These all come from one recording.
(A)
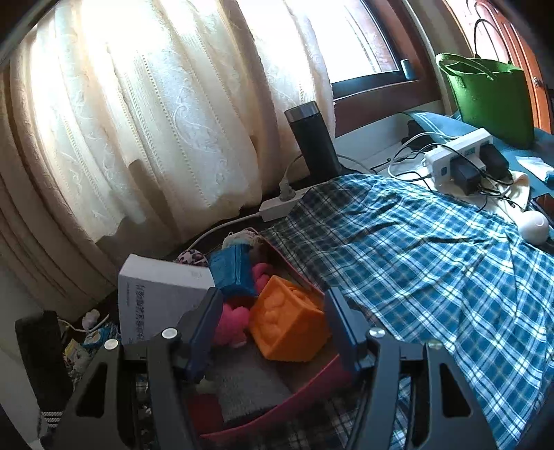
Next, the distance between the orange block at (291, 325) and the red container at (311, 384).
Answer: 4.6 centimeters
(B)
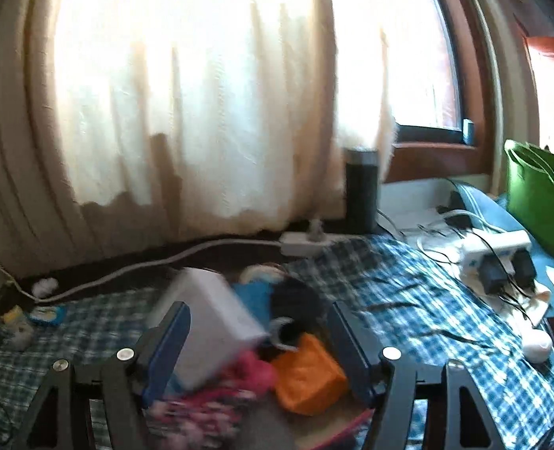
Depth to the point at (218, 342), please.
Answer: 14.2 centimeters
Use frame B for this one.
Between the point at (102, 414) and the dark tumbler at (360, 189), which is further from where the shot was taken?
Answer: the dark tumbler at (360, 189)
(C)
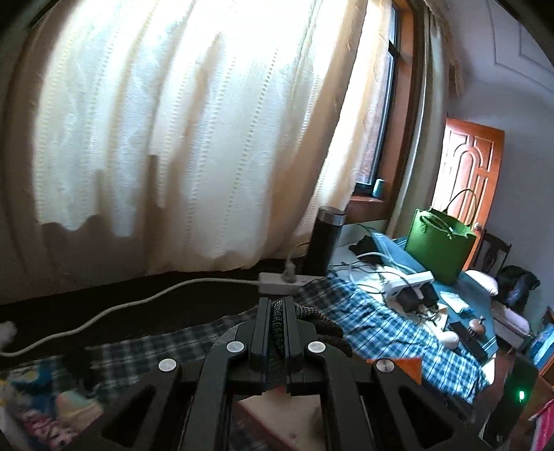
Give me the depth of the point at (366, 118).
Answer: 52.8 centimeters
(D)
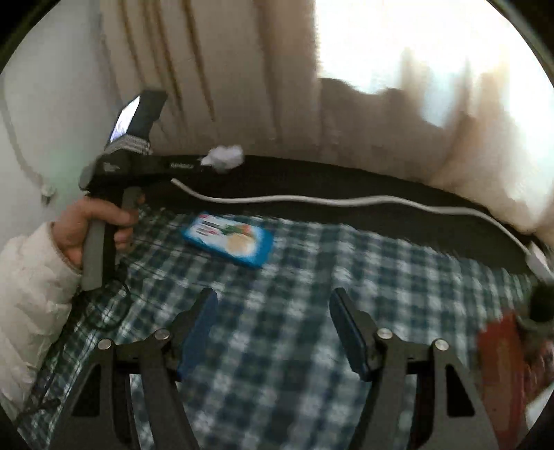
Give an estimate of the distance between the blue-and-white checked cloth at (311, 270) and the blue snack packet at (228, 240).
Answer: 9.0 centimeters
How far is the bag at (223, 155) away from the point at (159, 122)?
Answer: 25.9 centimeters
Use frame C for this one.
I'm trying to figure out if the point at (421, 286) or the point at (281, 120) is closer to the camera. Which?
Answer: the point at (281, 120)
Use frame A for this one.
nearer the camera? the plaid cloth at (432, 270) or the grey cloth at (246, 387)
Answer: the grey cloth
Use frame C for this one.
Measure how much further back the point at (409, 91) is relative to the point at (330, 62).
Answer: 52.4 centimeters
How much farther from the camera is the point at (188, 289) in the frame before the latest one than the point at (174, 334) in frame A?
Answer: 34.9 centimeters
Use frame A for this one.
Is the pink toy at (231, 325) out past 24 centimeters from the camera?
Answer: no
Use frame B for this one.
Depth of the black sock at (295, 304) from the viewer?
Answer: 21.6 centimeters
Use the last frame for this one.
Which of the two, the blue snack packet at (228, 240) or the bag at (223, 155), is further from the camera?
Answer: the bag
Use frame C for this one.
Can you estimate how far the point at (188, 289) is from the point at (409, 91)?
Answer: 140.8 centimeters
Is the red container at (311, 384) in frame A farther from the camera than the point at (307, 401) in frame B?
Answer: no
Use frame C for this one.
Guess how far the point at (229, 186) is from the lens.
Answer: 37.2 centimeters
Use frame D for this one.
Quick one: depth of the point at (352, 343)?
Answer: 7.7 centimeters
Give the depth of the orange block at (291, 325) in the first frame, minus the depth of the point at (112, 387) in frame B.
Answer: 9.6 centimeters
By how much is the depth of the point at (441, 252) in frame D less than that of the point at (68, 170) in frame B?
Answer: 18.2 centimeters
